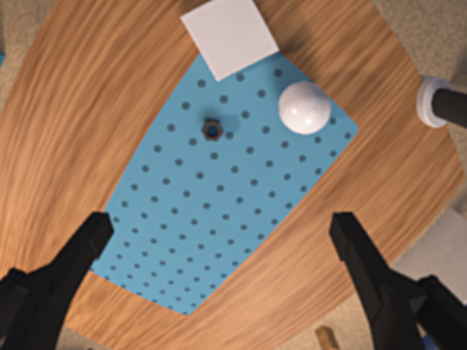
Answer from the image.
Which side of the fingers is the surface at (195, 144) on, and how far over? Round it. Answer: Something like 5 cm left.
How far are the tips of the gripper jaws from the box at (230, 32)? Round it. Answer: That's about 25 cm.
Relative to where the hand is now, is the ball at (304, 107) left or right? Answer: Going by the photo, right.
